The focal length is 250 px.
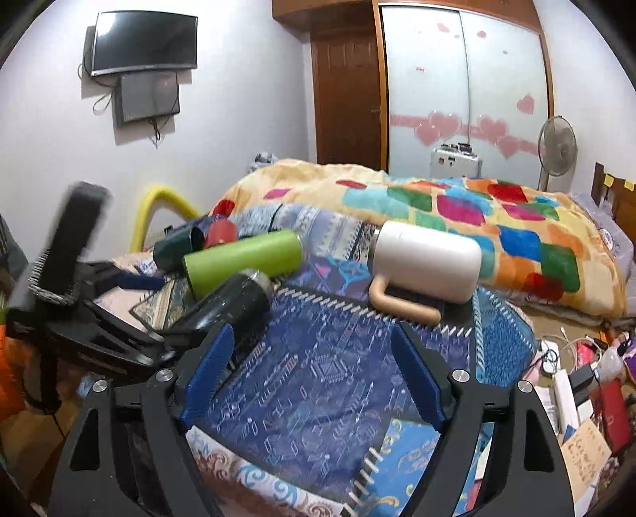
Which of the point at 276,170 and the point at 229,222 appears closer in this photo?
the point at 229,222

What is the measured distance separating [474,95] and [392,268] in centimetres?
206.3

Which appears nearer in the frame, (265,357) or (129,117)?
(265,357)

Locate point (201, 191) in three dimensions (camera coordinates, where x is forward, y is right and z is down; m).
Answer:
(1.506, -0.739, -0.492)

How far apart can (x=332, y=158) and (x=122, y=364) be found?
2.977 meters

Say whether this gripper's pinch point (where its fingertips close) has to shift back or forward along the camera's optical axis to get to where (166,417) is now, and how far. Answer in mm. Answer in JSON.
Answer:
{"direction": "back", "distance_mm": 76}

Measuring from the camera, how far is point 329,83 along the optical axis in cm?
225.2

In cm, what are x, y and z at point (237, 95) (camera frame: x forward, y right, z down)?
(152.6, -57.2, -131.4)

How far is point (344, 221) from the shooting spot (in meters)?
0.582

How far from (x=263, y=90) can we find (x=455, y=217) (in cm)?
202.3

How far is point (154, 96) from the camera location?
35.12 inches

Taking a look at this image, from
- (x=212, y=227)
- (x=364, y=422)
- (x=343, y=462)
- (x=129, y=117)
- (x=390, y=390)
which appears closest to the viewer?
(x=343, y=462)

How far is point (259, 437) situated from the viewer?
0.505ft

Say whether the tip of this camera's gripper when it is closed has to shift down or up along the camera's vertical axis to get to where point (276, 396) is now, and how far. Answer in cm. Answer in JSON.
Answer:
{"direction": "down", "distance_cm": 7.8}

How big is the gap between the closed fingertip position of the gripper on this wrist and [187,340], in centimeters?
9.8

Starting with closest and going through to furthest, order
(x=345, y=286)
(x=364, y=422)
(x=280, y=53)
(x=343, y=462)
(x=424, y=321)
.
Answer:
(x=343, y=462), (x=364, y=422), (x=424, y=321), (x=345, y=286), (x=280, y=53)

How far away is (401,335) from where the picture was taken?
4.05 inches

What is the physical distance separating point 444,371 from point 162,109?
5.046 feet

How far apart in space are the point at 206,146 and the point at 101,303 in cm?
147.5

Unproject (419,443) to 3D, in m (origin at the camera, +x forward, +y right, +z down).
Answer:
(0.140, 0.085, 0.140)

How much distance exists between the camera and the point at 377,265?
0.293m

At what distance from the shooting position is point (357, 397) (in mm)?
187

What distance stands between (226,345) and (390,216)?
1.803 ft

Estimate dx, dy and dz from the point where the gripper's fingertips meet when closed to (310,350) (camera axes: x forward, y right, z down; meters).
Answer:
(0.107, -0.001, 0.050)

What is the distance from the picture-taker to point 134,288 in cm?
20.3

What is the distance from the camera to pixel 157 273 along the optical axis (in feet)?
1.270
